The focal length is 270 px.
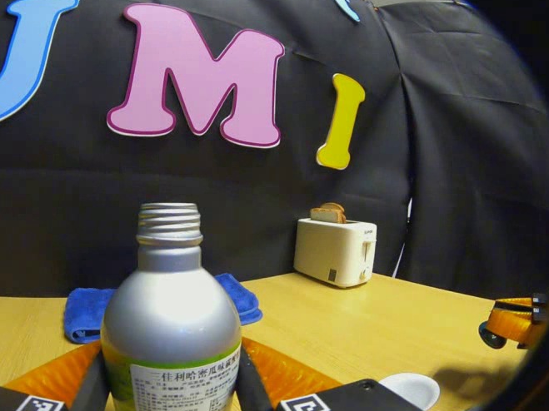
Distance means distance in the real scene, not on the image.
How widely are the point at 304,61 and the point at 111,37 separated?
0.444m

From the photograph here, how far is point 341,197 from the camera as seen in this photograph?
0.741 metres

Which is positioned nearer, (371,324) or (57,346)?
(57,346)

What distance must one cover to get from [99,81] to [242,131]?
277 mm

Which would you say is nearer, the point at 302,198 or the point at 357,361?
the point at 357,361

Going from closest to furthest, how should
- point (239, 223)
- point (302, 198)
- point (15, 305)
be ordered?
point (15, 305)
point (239, 223)
point (302, 198)

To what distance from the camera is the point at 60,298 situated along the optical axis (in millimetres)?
333

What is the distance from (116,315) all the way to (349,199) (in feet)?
2.413

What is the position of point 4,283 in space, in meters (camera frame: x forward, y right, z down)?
(0.261, -0.437, 0.152)

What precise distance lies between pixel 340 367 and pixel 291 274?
40.6 centimetres

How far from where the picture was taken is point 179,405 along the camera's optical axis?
2.83 inches

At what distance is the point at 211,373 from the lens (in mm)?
80

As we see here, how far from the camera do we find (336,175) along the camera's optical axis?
28.07 inches

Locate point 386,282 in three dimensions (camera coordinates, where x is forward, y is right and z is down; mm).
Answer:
(650, 317, 216)

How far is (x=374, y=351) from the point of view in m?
0.315

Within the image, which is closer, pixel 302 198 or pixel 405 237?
pixel 302 198

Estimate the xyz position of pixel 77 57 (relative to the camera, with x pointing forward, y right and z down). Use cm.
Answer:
(28.6, -28.2, -28.8)

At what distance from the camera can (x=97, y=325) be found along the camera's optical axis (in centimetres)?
26.1

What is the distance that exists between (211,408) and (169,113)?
1.454 ft

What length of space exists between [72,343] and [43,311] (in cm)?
11.8

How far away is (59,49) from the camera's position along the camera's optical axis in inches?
10.29

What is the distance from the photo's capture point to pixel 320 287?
60.1 centimetres

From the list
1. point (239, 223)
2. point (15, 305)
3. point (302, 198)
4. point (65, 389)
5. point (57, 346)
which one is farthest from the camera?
point (302, 198)
